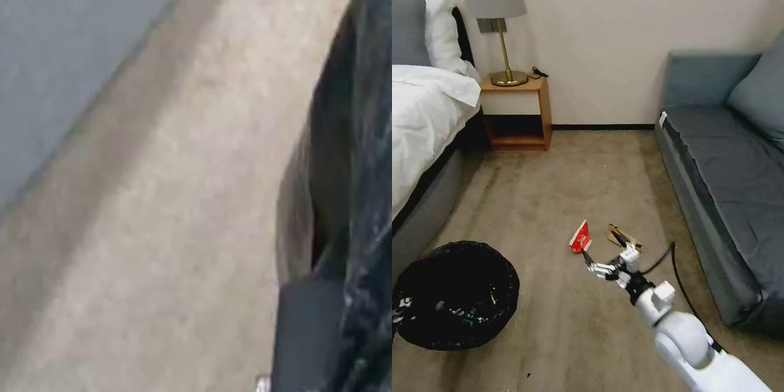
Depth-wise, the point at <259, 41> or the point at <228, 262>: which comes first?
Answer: The point at <228, 262>
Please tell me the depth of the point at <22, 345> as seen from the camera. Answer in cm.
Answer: 51.6 cm
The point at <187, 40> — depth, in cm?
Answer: 63.8 cm
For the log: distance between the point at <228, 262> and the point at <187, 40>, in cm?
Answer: 19.9 cm
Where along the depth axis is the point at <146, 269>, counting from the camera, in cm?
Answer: 53.0 cm
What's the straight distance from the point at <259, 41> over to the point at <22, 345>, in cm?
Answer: 30.4 cm
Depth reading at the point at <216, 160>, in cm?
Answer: 56.9 cm
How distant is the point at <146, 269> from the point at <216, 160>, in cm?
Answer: 9.9 cm
